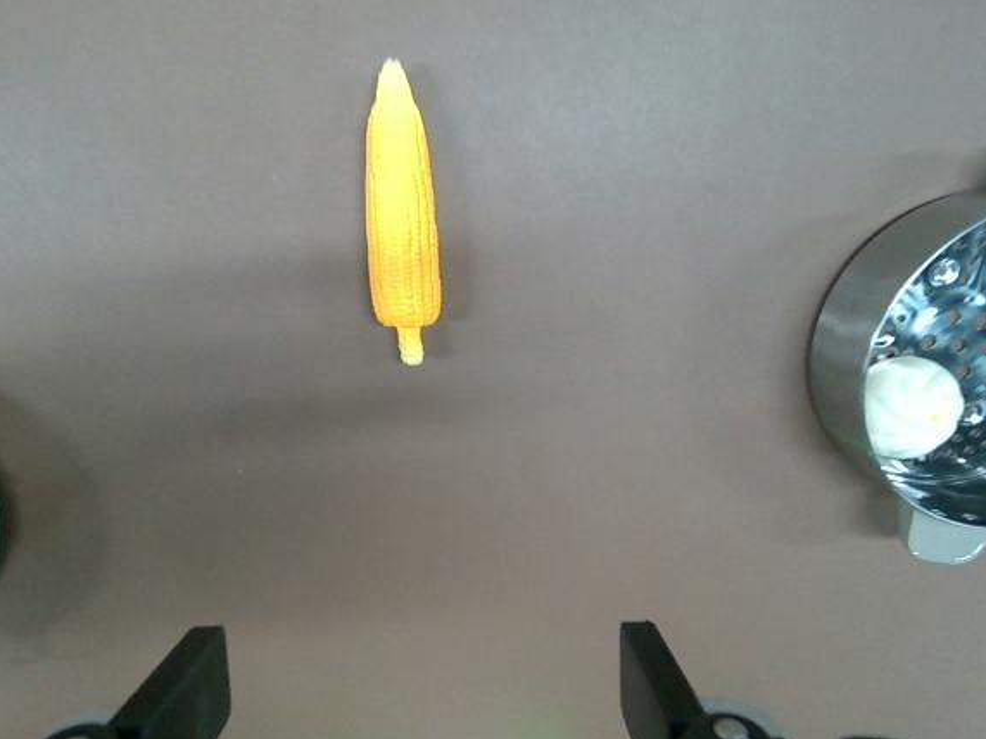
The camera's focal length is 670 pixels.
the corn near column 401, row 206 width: 5 cm
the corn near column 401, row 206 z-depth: 46 cm
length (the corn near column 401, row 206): 21 cm
